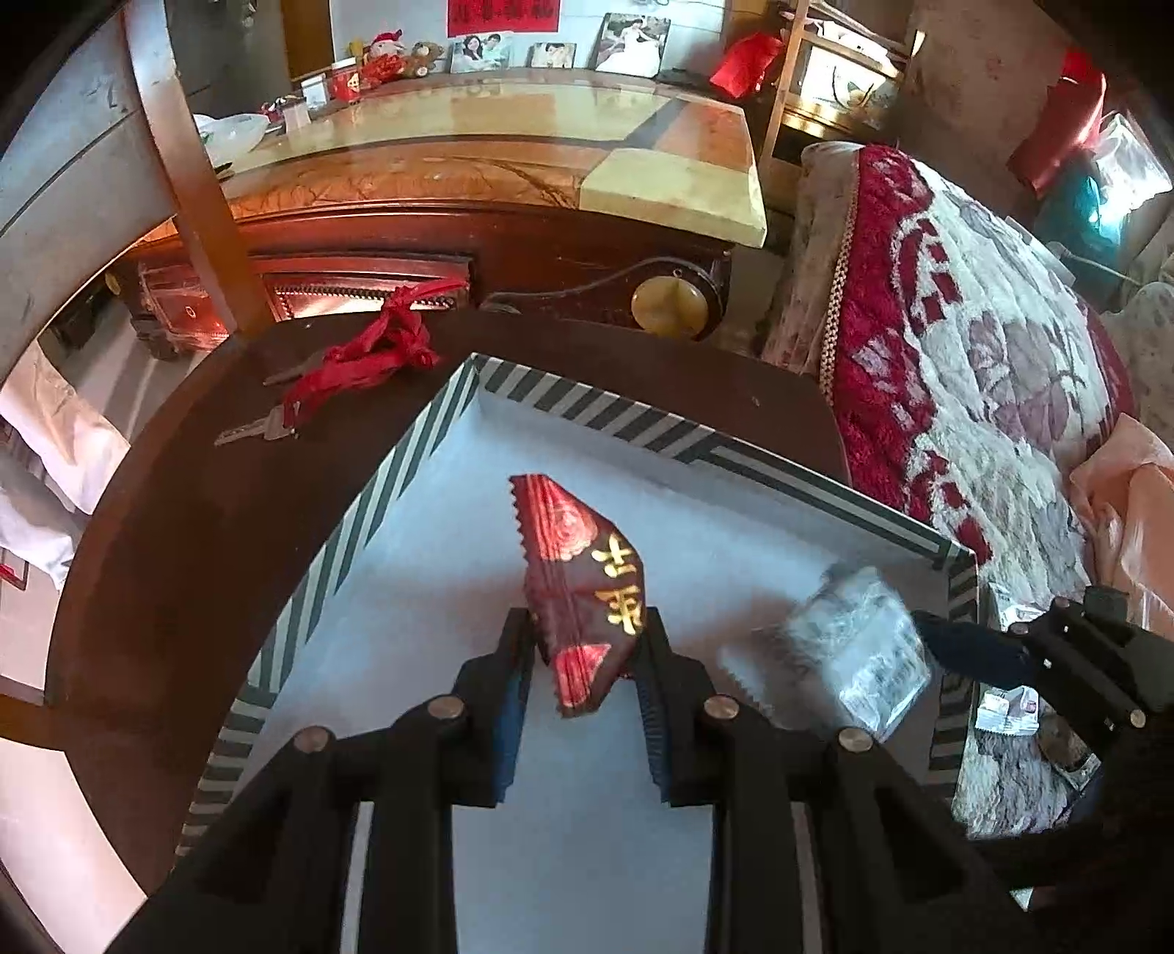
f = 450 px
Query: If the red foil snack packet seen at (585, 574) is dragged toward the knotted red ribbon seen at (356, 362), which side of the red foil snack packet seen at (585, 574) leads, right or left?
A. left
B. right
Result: A
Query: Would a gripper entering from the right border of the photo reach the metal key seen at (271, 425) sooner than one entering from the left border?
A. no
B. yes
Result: A
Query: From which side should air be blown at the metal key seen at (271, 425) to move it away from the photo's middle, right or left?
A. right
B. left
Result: A
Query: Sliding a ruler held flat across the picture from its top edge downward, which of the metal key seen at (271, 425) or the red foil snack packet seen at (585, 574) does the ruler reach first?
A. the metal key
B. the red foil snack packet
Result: A
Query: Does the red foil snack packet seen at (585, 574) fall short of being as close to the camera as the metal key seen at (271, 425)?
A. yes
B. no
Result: B
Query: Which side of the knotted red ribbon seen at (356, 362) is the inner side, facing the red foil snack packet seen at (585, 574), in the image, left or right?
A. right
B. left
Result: A
